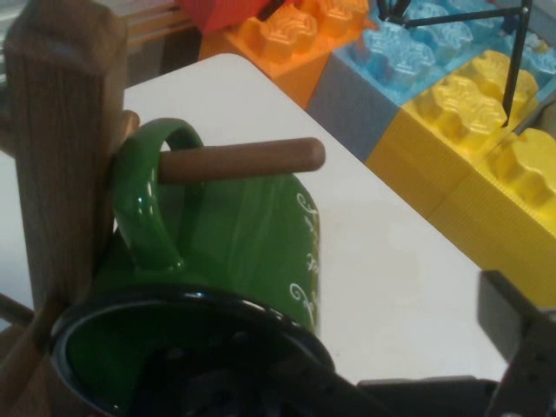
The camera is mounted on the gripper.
Prompt: How far is the point at column 252, row 168 away from the glossy green ceramic mug @ column 251, row 234?
Response: approximately 33 millimetres

Prompt: How far is the point at column 252, row 168 from where the picture was taken?
Response: approximately 140 millimetres

Prompt: Does the glossy green ceramic mug @ column 251, row 234 or the point at column 431, row 279 sit farther from the camera?
Response: the point at column 431, row 279

Prompt: Looking at this photo, is the point at column 318, row 23 farther from the camera than the point at column 121, row 23? (Y/N)
Response: Y

Prompt: Along the viewing direction, how far away is the point at column 219, row 100?
Response: approximately 587 millimetres

Prompt: What's the camera's distance to the point at column 112, row 364?
Response: approximately 178 millimetres

Prompt: How far does the point at column 394, row 25 lie from the point of view of this shot?
Response: approximately 954 millimetres

